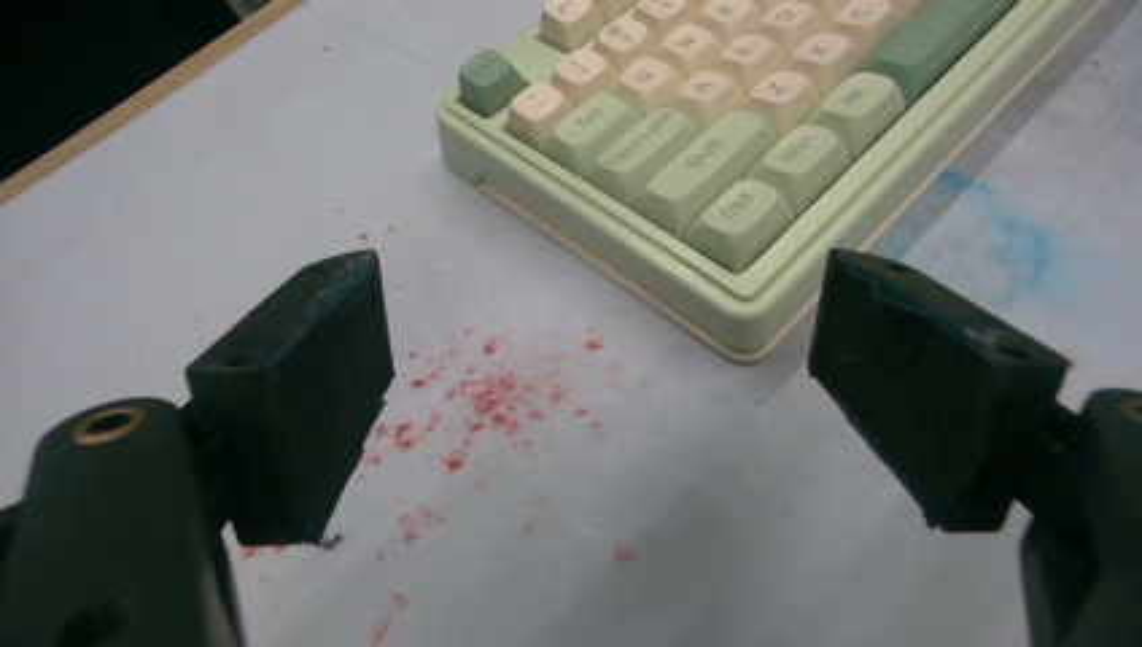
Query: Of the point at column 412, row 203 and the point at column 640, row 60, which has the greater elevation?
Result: The point at column 640, row 60.
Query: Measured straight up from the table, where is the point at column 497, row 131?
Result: 1.1 in.
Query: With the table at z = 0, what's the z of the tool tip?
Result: 2.1 in.
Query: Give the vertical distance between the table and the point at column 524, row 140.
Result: 1.1 in.
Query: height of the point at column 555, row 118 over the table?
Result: 1.2 in.
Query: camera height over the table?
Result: 5.4 in.
